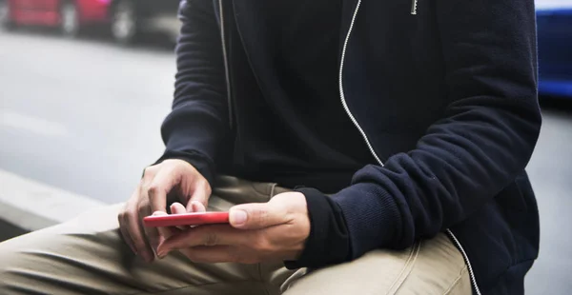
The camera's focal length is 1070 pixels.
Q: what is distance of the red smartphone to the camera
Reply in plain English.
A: Close to 1.19 m.
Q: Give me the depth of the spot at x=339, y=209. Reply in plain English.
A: It's 1.24 m away.
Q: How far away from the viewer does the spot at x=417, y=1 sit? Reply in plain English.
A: I'd say 1.33 m.
